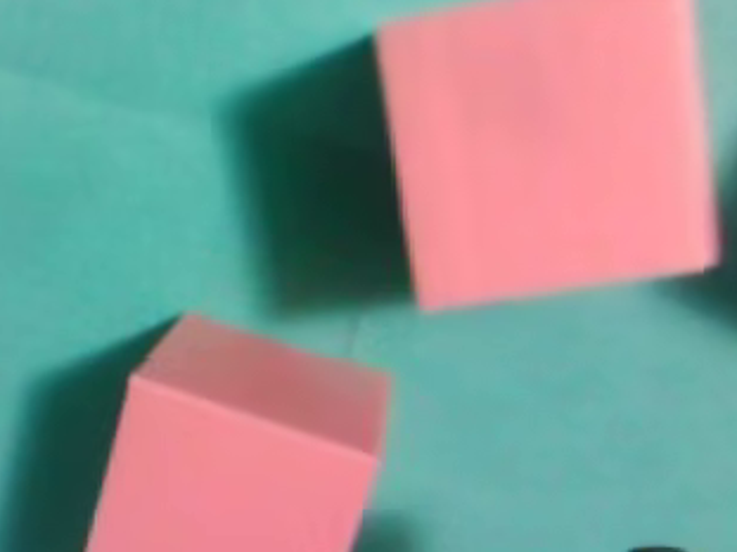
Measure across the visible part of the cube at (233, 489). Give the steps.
Real size ≈ 2.9 cm
Edge pixels: (114, 450), (357, 531)
Size in the image = √((357 - 114)² + (531 - 450)²) = 256 px
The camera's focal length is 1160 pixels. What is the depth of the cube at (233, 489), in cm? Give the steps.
Distance from the camera = focal length · real size / size in the image = 1160 · 2.9 / 256 = 13.1 cm
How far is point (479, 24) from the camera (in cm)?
11.3
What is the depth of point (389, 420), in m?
0.16
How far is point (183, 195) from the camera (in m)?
0.16
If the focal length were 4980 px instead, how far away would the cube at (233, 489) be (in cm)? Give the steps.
Distance from the camera = focal length · real size / size in the image = 4980 · 2.9 / 256 = 56.4 cm
